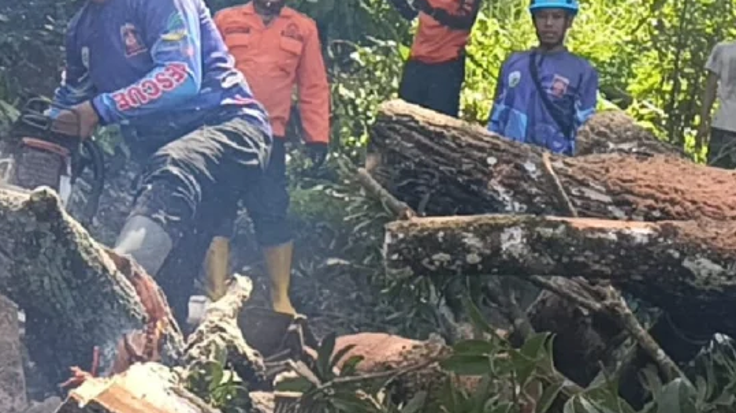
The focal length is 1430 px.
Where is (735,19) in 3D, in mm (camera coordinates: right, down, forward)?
(2399, -1220, 9148)

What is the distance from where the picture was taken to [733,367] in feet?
12.0

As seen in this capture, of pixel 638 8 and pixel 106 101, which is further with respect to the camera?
pixel 638 8

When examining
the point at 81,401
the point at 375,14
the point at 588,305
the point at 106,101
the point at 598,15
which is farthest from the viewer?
the point at 598,15

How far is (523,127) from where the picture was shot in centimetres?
653

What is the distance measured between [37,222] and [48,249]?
0.27 ft

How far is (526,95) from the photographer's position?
6.59 metres

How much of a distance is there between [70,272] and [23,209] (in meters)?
0.21

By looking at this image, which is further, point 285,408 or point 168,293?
point 168,293

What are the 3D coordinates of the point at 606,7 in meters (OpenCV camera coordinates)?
(1.97, -1.65, 11.66)

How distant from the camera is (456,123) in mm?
3955

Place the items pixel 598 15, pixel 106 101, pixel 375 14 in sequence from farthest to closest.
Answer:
pixel 598 15 > pixel 375 14 > pixel 106 101

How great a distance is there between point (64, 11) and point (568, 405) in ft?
23.7

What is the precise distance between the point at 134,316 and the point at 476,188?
102cm

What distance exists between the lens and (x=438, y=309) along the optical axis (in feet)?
16.9

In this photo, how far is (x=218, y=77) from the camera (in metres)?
5.04

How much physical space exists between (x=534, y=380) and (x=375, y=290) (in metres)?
3.27

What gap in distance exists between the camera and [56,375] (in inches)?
174

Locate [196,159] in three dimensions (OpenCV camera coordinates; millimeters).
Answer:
(-562, -157, 4780)

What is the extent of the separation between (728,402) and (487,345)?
74 cm

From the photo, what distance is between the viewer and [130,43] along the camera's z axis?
4.87 metres

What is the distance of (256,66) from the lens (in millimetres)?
6393

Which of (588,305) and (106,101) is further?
(106,101)
